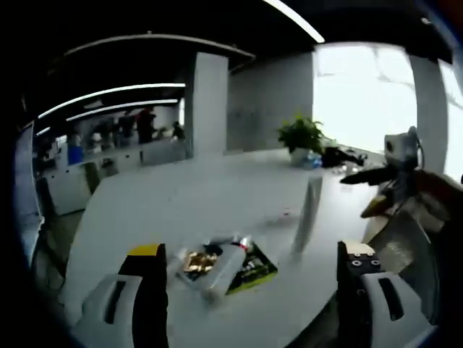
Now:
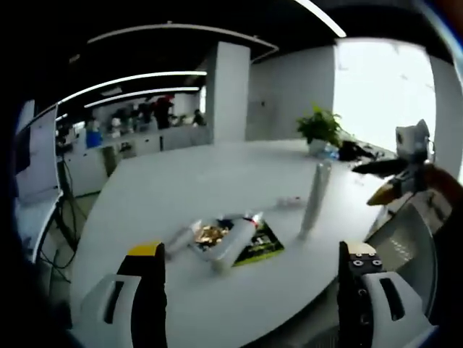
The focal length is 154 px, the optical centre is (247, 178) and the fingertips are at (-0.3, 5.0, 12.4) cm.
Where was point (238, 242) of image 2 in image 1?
[229, 269]
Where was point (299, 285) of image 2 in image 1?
[296, 305]
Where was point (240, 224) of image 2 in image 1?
[229, 249]
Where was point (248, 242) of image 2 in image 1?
[239, 267]
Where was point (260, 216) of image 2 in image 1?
[248, 239]
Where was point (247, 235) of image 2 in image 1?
[238, 260]
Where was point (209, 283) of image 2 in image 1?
[202, 315]
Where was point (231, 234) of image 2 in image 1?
[221, 262]
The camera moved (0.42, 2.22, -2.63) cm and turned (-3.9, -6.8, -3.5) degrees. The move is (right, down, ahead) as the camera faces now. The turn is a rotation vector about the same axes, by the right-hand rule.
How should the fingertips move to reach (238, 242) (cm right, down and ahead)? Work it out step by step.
Same point in image 1: (229, 269)
Lens distortion: too large to triangulate
Estimated depth ≈ 26.9 cm
Right of the camera ≈ -1.6 cm
Down from the camera ≈ 12.0 cm
Offset = (right, down, depth) - fingertips = (-1.6, 12.0, 26.9) - (-0.3, 5.0, 12.4) = (-1.3, 7.0, 14.5) cm
Between the fingers? no
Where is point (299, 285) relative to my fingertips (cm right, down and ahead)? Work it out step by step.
Same point in image 1: (296, 305)
Lens distortion: too large to triangulate
Estimated depth ≈ 21.2 cm
Right of the camera ≈ 9.2 cm
Down from the camera ≈ 18.9 cm
Offset = (right, down, depth) - fingertips = (9.2, 18.9, 21.2) - (-0.3, 5.0, 12.4) = (9.5, 13.9, 8.8) cm
Between the fingers? no
